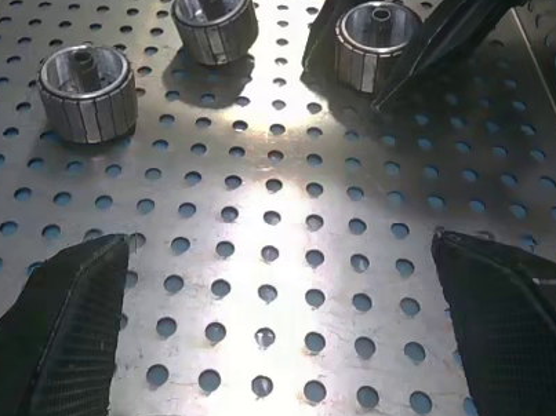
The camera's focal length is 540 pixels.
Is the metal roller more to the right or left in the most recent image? Left.
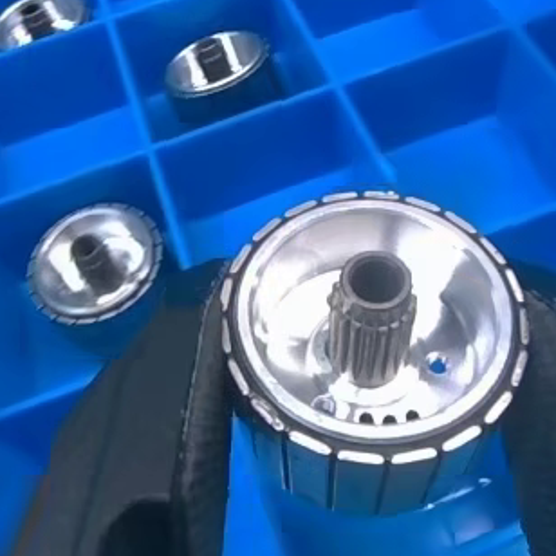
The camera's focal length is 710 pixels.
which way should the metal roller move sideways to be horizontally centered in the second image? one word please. Left.
